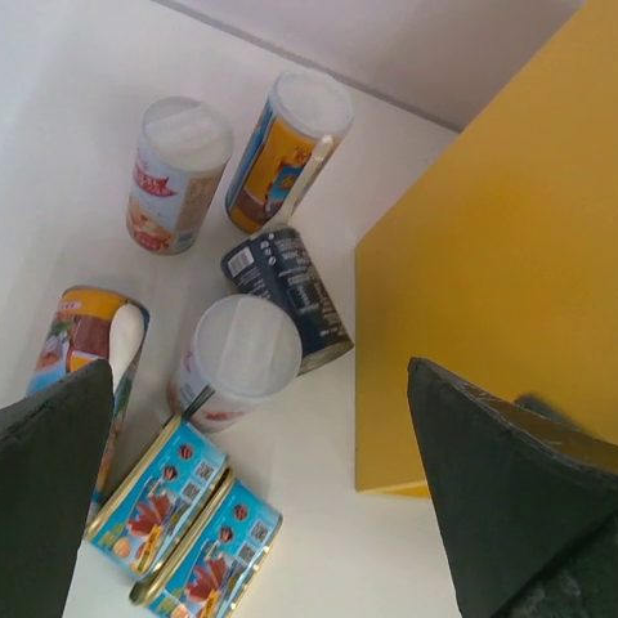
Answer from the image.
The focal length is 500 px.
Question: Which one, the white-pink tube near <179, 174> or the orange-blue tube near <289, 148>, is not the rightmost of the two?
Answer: The white-pink tube

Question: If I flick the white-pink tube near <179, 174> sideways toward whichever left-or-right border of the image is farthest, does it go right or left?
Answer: Right

